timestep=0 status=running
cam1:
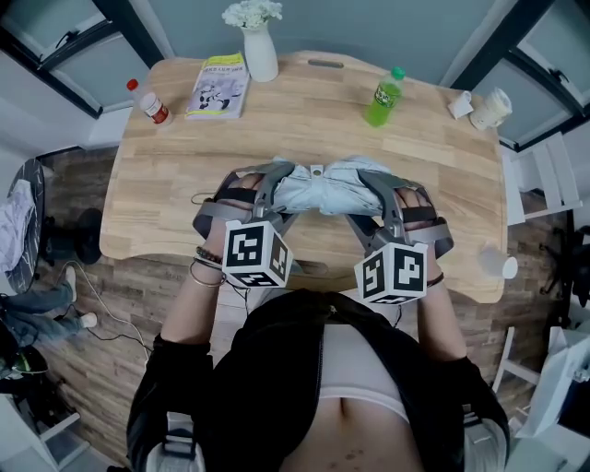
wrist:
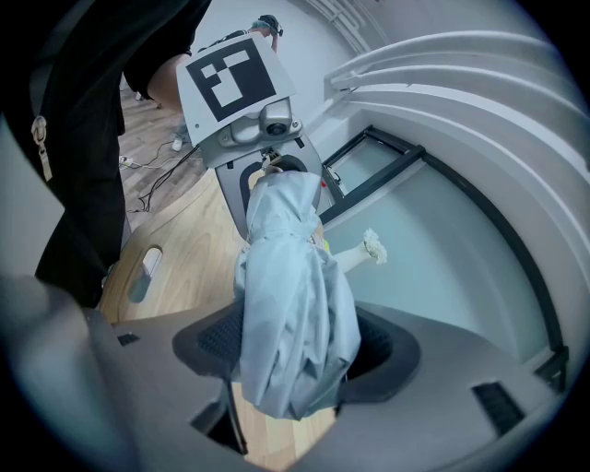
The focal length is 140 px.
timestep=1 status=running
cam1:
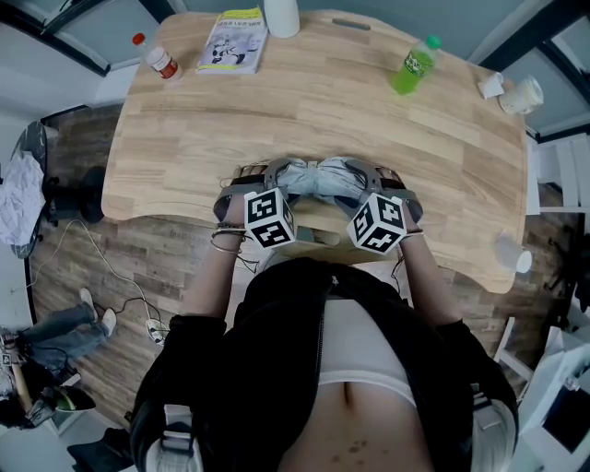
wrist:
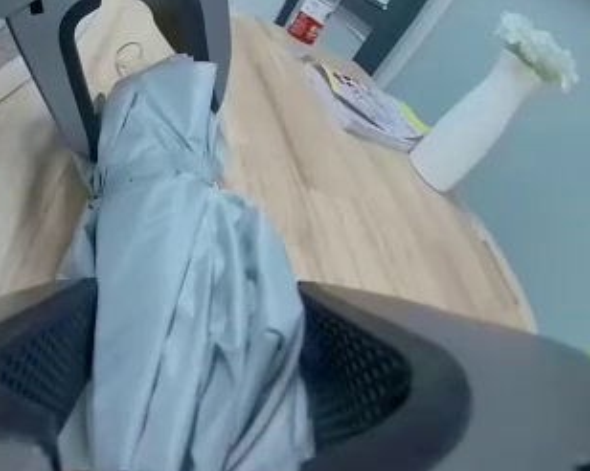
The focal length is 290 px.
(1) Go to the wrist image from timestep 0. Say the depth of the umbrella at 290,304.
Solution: 8.6cm
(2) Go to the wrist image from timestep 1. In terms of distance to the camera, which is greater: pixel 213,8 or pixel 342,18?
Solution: Pixel 342,18
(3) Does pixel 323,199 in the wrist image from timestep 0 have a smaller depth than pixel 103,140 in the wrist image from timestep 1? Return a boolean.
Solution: False
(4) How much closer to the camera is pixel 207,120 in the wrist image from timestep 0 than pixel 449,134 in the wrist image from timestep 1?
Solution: 39.2cm
